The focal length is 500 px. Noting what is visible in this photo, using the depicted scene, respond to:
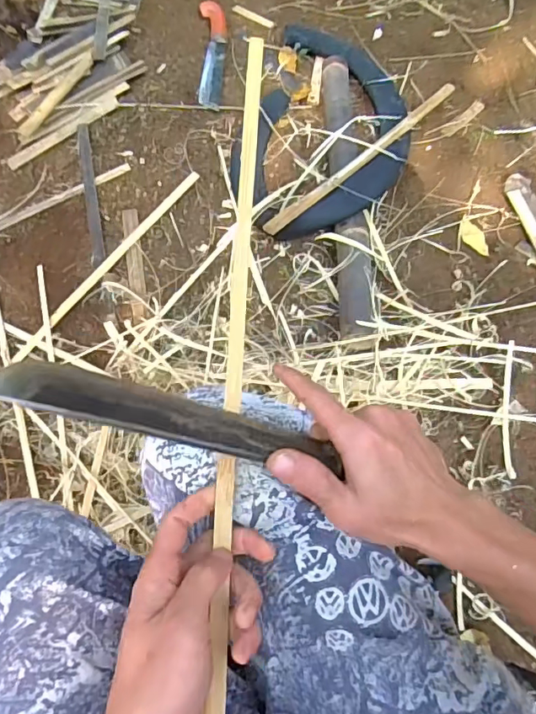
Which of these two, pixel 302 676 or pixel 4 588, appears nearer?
pixel 4 588

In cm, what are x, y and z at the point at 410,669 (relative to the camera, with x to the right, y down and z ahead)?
(10.7, 23.4, 37.3)

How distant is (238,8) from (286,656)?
1486 millimetres

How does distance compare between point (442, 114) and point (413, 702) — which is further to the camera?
point (442, 114)

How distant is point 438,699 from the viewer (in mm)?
374

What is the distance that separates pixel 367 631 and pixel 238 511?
0.131m

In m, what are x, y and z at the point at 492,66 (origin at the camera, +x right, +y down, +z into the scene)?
(0.555, -0.718, 1.234)

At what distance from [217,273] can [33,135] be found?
49.0cm

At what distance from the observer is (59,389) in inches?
10.38

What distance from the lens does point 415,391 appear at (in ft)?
2.766

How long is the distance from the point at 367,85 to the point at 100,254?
0.739 m

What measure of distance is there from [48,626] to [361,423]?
0.230 m

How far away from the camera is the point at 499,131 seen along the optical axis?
1132 millimetres

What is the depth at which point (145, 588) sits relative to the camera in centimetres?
29.5

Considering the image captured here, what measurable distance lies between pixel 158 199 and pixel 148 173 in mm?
61

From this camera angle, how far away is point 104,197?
972mm

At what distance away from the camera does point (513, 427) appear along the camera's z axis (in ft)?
2.660

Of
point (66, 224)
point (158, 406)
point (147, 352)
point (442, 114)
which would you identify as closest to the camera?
point (158, 406)

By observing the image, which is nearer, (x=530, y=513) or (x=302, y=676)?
(x=302, y=676)

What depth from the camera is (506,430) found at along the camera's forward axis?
0.809 m

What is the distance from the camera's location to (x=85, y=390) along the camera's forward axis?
0.894ft

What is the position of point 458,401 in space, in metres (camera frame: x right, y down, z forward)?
(0.315, 0.073, 0.828)

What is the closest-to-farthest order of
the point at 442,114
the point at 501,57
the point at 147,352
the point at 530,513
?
the point at 530,513 → the point at 147,352 → the point at 442,114 → the point at 501,57
